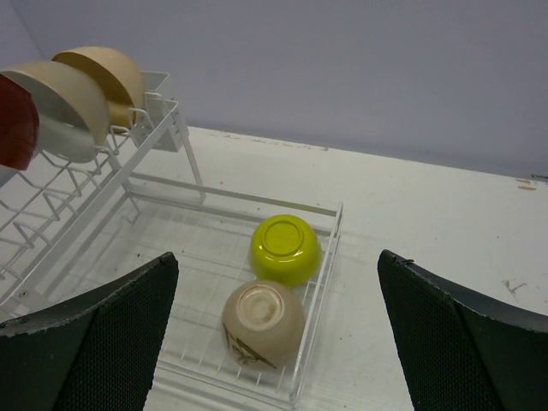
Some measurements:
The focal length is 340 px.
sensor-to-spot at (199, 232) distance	24in
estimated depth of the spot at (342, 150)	29in
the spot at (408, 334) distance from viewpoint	5in
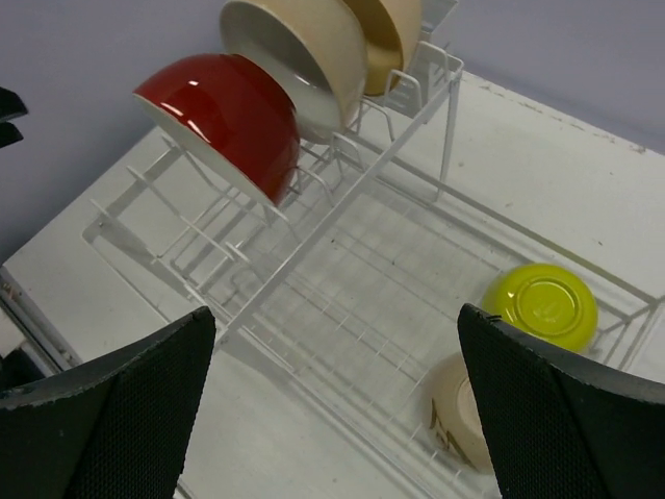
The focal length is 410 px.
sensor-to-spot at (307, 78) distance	13in
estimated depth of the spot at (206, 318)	6in
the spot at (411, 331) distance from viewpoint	19in
